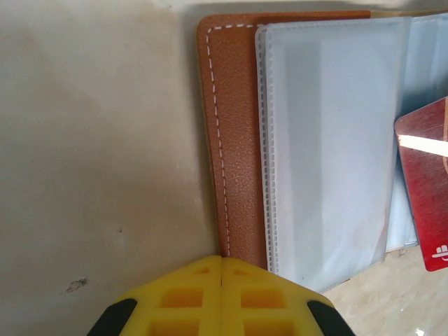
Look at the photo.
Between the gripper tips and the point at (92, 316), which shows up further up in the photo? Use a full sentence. The gripper tips are further up in the photo.
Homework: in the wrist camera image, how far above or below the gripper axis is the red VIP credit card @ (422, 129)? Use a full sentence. The TCP, moving up or down in the tool frame to center on the red VIP credit card, needs to go 4.2 cm up.
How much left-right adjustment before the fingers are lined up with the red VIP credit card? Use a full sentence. I need to move sideways to line up with the red VIP credit card, and the move is 7.3 cm to the right.
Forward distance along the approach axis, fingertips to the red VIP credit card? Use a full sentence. Ignoring sideways offset, the red VIP credit card is ahead of the fingertips along the approach axis by 2.7 cm.
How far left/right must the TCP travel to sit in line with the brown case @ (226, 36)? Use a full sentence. The lateral move that lines the hand up with the brown case is 0.1 cm to the right.
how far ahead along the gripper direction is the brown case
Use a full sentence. Depth-wise, along the approach, the brown case lies in front of the fingers by 0.6 cm.
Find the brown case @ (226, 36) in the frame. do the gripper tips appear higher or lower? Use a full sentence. The gripper tips are lower in the frame.
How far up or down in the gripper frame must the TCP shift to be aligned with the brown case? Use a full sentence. Measured in the wrist cam image, the brown case's vertical distance from the end effector's aim line is 7.2 cm up.
